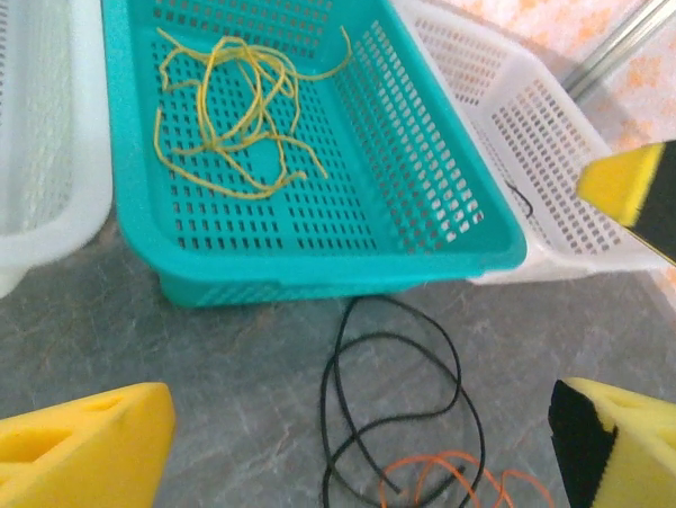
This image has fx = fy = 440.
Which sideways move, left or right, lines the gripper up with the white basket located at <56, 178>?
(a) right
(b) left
b
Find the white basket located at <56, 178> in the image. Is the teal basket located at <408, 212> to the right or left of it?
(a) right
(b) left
a
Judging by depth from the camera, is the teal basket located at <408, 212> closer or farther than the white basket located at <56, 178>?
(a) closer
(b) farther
b
